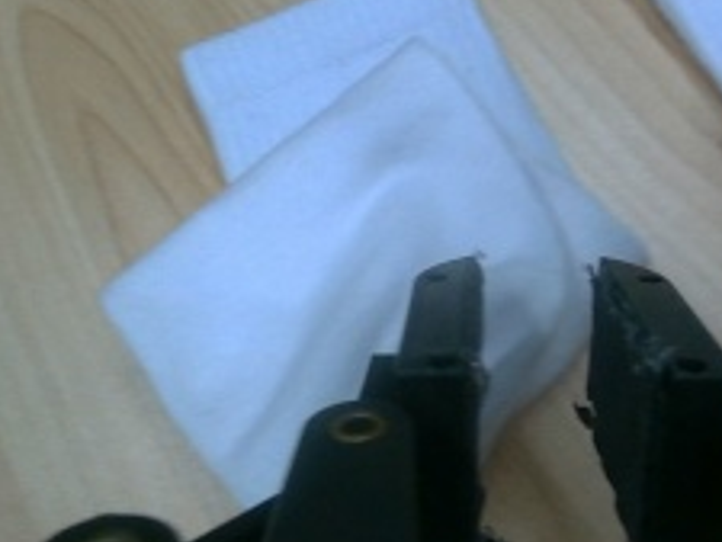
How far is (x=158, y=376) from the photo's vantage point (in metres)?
0.13

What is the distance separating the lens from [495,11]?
174mm

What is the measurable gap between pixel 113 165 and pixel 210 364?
0.231 ft

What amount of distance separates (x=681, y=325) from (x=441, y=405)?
30 mm

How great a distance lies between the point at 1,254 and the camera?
16.9 cm

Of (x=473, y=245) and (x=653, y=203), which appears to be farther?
(x=653, y=203)

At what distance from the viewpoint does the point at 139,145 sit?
0.17m

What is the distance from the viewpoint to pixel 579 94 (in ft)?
0.53

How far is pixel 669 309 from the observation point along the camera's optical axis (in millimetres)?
82

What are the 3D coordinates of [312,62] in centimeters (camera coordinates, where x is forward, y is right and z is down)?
(17.4, -1.1, -5.1)

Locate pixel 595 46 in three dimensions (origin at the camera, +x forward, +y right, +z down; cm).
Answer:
(16.6, 5.8, -5.5)

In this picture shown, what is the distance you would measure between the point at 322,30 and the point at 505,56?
0.05 m

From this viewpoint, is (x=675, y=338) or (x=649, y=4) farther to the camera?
(x=649, y=4)

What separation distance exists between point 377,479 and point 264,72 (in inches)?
5.25

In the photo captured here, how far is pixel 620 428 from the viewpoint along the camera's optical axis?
3.18 inches

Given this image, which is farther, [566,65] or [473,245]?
[566,65]

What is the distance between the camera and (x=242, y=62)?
0.585 feet
